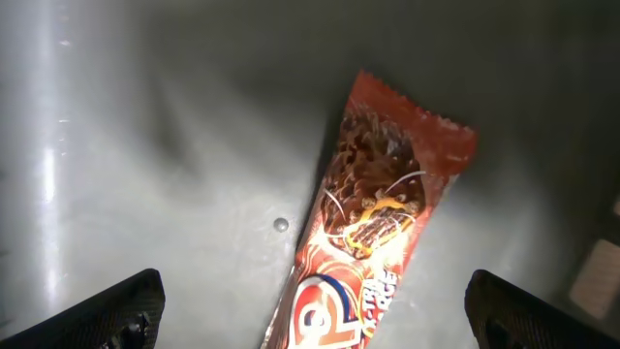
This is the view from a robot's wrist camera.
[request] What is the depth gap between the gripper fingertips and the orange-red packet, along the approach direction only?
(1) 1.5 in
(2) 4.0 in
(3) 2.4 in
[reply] 1
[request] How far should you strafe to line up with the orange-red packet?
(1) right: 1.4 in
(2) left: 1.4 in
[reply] 1
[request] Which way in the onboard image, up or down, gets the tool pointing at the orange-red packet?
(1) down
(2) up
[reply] 2
